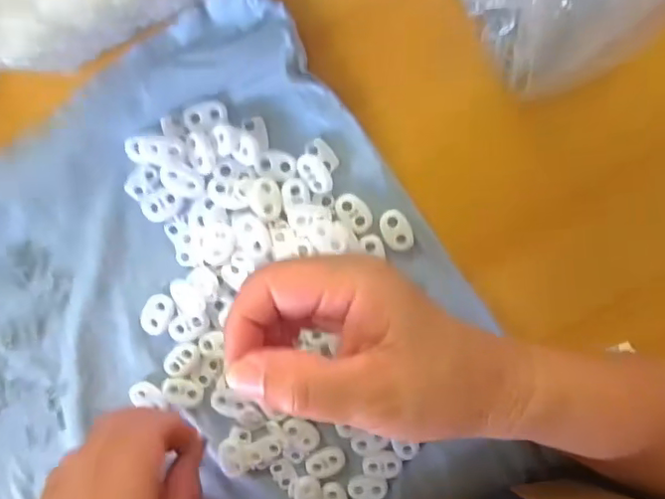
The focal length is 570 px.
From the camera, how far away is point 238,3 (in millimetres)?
279

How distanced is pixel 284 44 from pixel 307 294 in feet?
0.450

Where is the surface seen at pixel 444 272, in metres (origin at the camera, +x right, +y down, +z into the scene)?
(0.061, 0.013, 0.307)

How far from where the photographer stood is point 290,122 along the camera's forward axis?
0.971 ft

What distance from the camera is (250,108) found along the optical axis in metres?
0.294

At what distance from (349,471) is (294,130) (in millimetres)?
192

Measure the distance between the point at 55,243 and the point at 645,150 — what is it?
0.319 m

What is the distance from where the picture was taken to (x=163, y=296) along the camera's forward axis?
0.306 metres

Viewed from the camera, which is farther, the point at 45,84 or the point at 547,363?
the point at 45,84

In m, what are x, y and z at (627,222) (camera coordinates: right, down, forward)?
(0.162, -0.015, 0.312)

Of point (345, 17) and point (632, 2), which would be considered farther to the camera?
point (345, 17)

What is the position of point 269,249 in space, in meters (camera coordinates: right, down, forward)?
(-0.032, 0.000, 0.294)

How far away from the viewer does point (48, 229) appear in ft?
0.998

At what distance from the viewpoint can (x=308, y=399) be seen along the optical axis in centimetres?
19.6

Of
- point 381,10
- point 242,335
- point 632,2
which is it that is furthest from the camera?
point 381,10

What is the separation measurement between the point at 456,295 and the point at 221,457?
0.517 feet

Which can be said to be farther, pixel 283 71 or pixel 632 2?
pixel 283 71

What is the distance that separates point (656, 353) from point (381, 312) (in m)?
0.195

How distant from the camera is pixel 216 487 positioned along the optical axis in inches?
12.84

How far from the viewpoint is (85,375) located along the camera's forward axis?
0.315 metres

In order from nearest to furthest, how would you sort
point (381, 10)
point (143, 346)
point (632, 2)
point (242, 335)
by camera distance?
point (242, 335) < point (632, 2) < point (381, 10) < point (143, 346)

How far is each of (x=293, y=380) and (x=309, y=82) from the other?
0.514 feet

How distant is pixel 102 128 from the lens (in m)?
0.296
